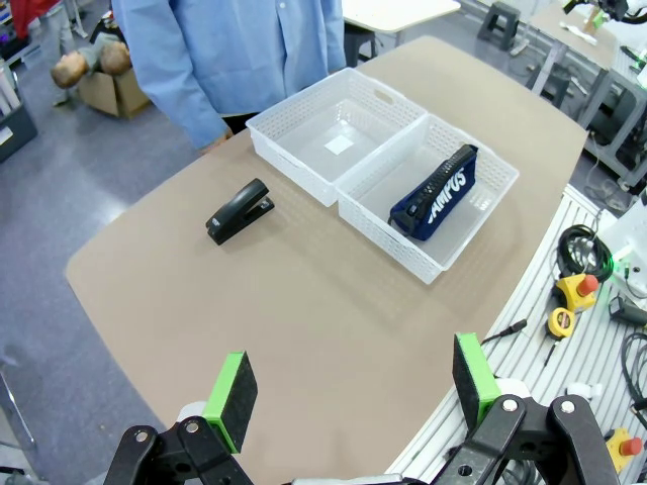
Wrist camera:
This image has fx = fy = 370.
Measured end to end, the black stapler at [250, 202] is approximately 11.5 centimeters.
